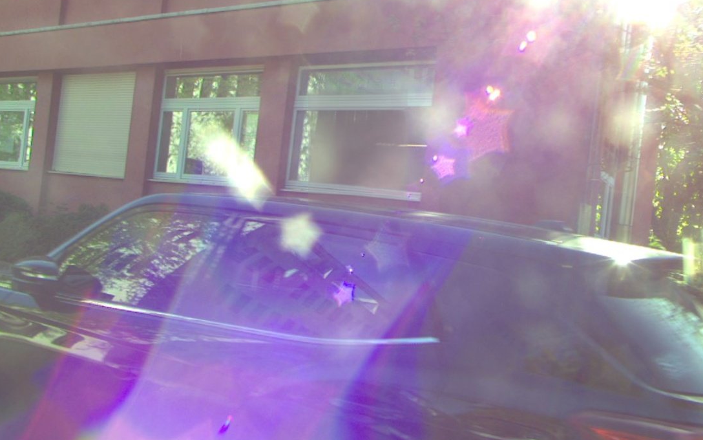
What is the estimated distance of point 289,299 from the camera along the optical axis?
8.89 feet

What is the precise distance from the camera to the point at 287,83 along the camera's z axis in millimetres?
9795

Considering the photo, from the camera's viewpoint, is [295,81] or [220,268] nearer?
[220,268]

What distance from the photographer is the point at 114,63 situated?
11744 mm

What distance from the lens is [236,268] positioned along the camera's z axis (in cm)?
236

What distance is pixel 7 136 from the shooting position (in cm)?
1543

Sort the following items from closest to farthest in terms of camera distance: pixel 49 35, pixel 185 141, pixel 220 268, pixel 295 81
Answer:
pixel 220 268 < pixel 295 81 < pixel 185 141 < pixel 49 35

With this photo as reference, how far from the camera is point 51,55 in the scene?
12778 millimetres

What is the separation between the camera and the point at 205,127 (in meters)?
12.6

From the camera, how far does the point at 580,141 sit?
10770 millimetres

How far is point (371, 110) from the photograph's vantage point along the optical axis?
9.21 meters

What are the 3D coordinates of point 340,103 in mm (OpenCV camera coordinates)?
(-159, -1634, 9459)

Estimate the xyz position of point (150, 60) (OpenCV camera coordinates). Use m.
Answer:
(-3.44, -2.63, 11.19)

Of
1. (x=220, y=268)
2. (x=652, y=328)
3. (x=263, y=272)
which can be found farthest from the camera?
(x=263, y=272)

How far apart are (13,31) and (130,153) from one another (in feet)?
16.3

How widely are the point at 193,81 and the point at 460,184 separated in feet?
21.0

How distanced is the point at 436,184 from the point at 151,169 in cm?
571

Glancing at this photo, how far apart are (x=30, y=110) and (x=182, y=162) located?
4.82 m

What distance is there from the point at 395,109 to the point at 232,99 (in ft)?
10.1

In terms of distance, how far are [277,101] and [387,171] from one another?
2169 mm

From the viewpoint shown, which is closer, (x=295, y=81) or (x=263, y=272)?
(x=263, y=272)

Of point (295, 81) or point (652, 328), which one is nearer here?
point (652, 328)

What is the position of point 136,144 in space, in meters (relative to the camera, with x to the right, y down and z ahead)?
(-3.81, -1.27, 11.51)
